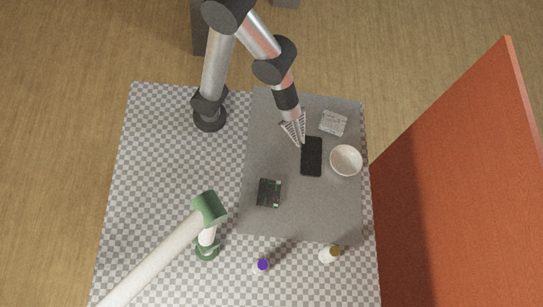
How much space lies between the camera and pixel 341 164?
1312 mm

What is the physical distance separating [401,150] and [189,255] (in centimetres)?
104.4

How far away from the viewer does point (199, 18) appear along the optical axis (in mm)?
2081

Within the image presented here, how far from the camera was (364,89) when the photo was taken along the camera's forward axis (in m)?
2.465

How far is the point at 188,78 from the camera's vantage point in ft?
7.577

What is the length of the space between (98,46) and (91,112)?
458mm

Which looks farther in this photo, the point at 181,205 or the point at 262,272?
the point at 181,205

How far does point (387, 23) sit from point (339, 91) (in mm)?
732

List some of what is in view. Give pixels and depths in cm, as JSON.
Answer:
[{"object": "bottle", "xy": [260, 267], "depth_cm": 104.8}, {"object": "box", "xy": [332, 123], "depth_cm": 134.7}, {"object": "phone", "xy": [311, 157], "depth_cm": 130.3}, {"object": "bowl", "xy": [346, 160], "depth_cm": 132.1}]

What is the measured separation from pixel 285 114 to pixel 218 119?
0.312 meters

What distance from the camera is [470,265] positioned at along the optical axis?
3.841 feet

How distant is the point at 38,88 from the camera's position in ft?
7.042

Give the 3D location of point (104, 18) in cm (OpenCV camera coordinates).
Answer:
(-105.4, -85.6, 239.8)

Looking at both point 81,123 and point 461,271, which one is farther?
point 81,123

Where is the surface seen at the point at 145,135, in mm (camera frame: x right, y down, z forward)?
(-420, -61, 1260)

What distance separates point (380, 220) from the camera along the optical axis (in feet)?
6.102

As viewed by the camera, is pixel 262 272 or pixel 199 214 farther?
pixel 262 272

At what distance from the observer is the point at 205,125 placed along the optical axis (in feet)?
4.159
